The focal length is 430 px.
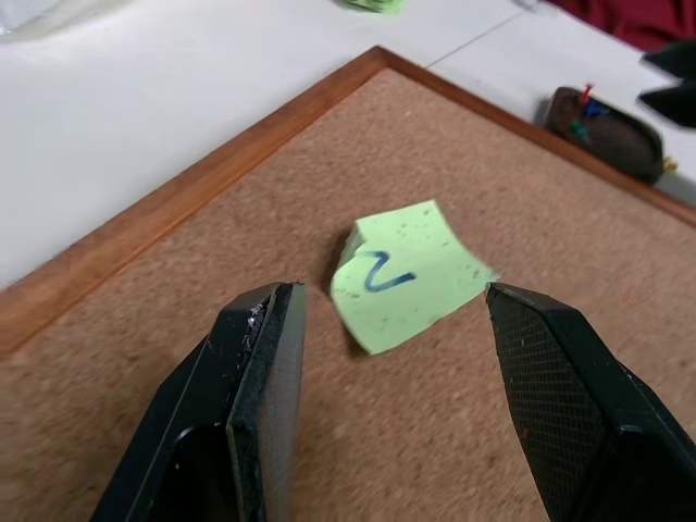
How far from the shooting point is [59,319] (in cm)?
13.3

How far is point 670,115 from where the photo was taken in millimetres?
258

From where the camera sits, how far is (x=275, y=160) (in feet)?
0.665

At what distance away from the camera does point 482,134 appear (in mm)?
265

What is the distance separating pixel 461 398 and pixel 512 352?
6.3 cm

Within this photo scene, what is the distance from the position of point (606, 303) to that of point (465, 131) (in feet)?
0.424

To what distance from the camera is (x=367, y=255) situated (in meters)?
0.176

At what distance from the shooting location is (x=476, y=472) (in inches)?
5.22

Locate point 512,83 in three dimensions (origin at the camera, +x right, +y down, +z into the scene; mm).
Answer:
(131, -143, 335)

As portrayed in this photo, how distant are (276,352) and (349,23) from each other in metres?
0.334

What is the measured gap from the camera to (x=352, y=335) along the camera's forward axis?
154 millimetres

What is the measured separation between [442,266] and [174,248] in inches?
4.27

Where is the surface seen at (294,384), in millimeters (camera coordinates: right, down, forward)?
(-11, 26, 91)

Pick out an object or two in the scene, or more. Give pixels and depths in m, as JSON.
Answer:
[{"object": "green note", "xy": [408, 275], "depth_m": 0.176}]

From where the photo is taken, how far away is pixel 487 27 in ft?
1.344

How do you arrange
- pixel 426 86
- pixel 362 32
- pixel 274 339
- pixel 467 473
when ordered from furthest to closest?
pixel 362 32, pixel 426 86, pixel 467 473, pixel 274 339

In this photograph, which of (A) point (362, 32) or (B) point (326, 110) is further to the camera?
(A) point (362, 32)

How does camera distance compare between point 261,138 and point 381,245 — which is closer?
point 381,245
